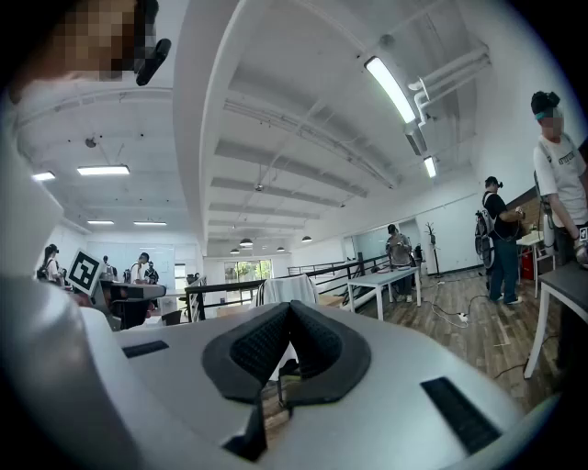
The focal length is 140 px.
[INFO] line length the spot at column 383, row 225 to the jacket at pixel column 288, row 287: 5.49 meters
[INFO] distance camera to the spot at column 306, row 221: 8.05 meters
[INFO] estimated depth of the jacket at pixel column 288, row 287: 0.81 meters
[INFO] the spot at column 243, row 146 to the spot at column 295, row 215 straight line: 4.35 meters
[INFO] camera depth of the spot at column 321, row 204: 5.81 meters
